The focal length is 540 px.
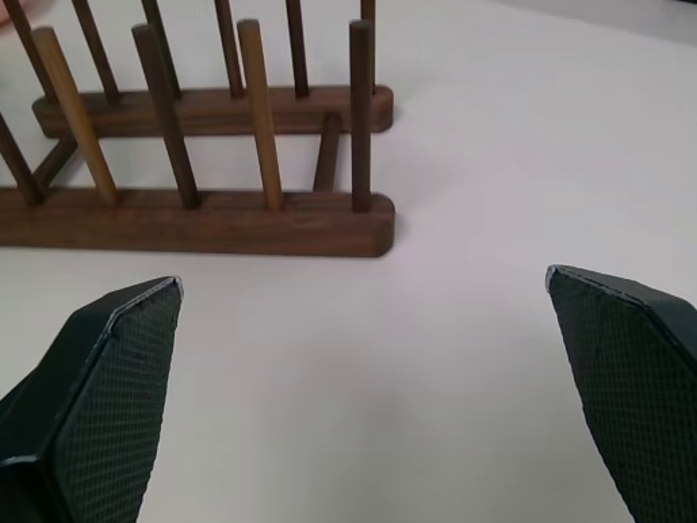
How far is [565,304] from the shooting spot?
10.0cm

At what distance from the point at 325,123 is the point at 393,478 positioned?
18.9 cm

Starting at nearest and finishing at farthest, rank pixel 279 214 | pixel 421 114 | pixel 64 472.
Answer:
1. pixel 64 472
2. pixel 279 214
3. pixel 421 114

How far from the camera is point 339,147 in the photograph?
0.933 feet

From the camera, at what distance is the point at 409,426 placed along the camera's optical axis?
0.171 m

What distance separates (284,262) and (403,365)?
0.075m

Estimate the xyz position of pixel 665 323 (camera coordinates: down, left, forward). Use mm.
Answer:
(8, -42, 73)

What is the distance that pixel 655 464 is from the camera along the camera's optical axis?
0.242ft

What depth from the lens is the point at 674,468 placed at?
2.76 inches

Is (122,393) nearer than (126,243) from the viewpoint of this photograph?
Yes

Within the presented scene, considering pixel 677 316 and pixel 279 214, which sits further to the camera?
pixel 279 214

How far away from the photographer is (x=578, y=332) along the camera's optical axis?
94mm

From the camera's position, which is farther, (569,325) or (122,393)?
(569,325)

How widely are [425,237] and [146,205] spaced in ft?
0.403

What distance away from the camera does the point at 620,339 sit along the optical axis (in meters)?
0.081

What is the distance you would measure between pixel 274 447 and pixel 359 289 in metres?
0.075

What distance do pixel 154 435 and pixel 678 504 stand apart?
0.247 feet

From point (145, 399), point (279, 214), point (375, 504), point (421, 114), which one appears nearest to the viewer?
point (145, 399)

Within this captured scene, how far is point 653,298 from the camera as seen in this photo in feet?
0.257

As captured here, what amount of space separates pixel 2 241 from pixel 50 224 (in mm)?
33

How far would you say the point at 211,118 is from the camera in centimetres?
29.8

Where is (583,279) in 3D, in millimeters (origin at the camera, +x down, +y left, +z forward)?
(3, -40, 93)

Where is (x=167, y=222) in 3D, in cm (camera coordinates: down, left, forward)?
(-1.7, 7.8, 22.5)
